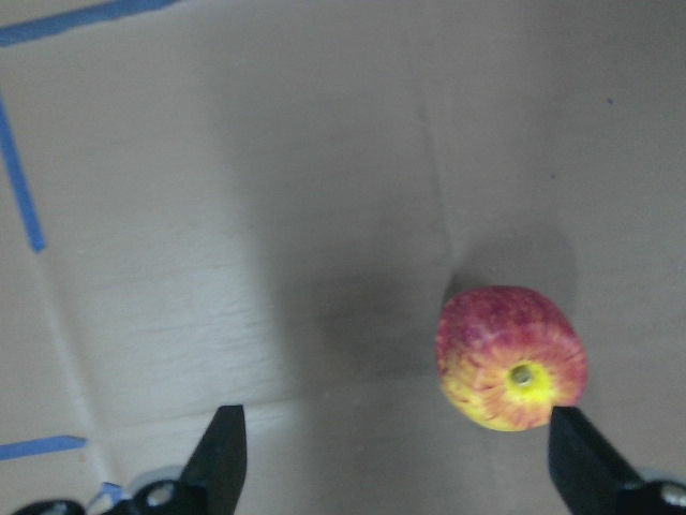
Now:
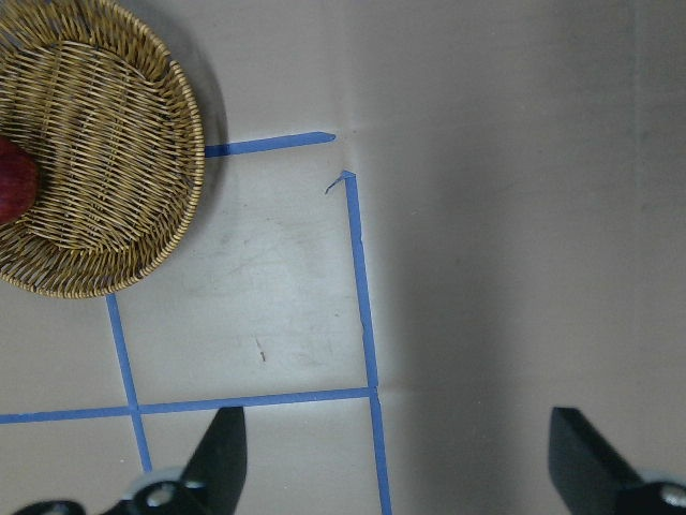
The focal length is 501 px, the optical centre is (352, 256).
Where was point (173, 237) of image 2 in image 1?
out of view
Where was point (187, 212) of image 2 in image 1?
out of view
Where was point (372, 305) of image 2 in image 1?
out of view
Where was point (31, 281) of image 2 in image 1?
out of view
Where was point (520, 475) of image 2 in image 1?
out of view
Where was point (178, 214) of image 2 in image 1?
out of view
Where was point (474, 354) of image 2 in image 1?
out of view
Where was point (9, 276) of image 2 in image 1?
out of view
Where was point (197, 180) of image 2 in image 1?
out of view
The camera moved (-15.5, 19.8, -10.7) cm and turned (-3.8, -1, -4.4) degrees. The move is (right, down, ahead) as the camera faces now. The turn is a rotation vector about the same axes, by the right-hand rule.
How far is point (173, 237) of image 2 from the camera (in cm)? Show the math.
Same point in image 1: out of view, so can't triangulate
Estimated depth ≈ 40.5 cm
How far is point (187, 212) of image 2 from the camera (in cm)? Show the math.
Same point in image 1: out of view, so can't triangulate
Estimated depth ≈ 40.0 cm
